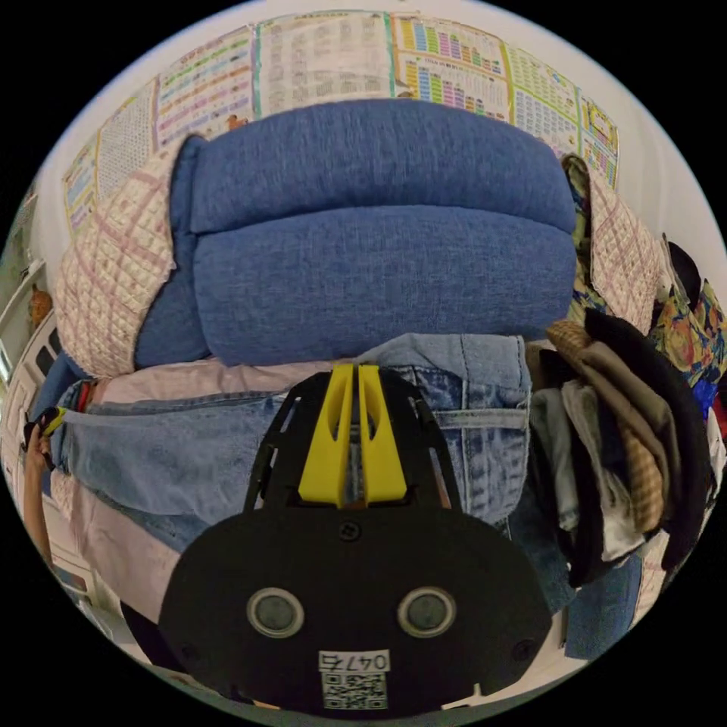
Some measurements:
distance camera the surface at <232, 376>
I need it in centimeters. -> About 64.9 centimeters.
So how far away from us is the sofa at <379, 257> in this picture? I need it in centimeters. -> About 47.6 centimeters.
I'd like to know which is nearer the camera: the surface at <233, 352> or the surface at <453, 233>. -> The surface at <453, 233>.
